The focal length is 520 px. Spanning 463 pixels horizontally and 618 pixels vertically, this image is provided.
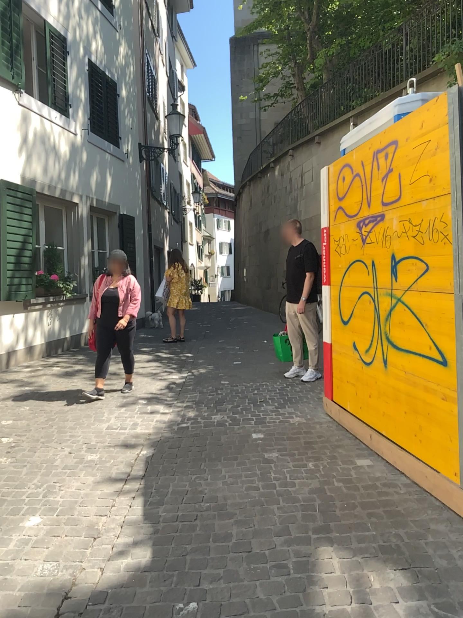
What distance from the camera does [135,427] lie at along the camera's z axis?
4.42m

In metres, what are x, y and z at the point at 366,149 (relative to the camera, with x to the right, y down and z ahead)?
(0.92, -1.08, 3.54)

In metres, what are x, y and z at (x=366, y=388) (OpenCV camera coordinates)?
(0.98, 0.59, 3.78)

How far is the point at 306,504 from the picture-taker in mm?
2877

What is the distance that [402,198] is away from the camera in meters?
3.05

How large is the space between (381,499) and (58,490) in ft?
6.28

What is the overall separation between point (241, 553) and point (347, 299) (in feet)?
7.33

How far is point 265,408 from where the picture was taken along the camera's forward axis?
15.9 feet

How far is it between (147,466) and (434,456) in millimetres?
1856

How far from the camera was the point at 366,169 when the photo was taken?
11.7 feet

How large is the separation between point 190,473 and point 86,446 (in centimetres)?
98

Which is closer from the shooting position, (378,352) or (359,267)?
(378,352)

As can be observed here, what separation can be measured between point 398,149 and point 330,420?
2280 millimetres

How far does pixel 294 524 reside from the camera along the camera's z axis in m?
2.67

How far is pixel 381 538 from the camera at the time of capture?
8.18 feet

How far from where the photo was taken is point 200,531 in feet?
8.68

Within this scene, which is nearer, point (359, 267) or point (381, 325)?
point (381, 325)

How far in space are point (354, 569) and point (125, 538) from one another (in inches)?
44.5

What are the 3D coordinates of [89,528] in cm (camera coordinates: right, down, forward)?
(-75, 116, 271)

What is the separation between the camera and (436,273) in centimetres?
277
